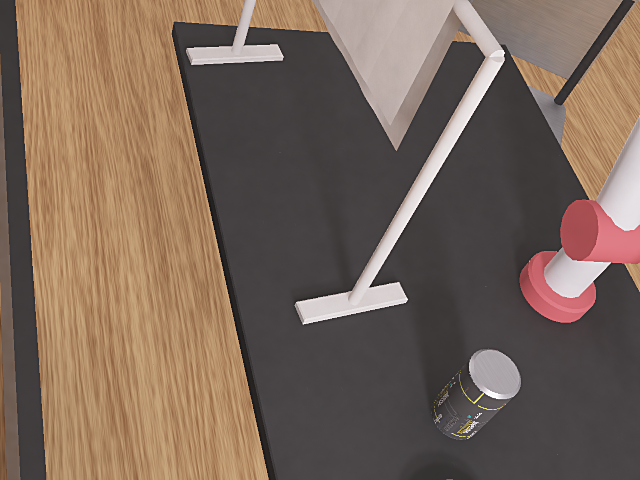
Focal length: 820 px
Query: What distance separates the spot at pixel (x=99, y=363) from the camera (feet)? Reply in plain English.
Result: The spot at pixel (x=99, y=363) sits 6.4 feet from the camera.
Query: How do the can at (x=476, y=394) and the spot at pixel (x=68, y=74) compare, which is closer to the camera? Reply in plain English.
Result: Of the can at (x=476, y=394) and the spot at pixel (x=68, y=74), the shallower in depth is the can at (x=476, y=394).
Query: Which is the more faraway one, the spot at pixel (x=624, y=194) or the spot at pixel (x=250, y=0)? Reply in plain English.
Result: Of the pair the spot at pixel (x=624, y=194) and the spot at pixel (x=250, y=0), the one farther out is the spot at pixel (x=250, y=0).
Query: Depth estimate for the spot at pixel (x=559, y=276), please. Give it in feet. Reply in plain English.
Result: The spot at pixel (x=559, y=276) appears at a camera distance of 3.8 feet.
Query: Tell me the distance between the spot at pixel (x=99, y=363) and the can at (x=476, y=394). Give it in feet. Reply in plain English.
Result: Between the spot at pixel (x=99, y=363) and the can at (x=476, y=394), the distance is 4.0 feet.
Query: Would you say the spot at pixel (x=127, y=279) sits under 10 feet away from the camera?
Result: Yes.
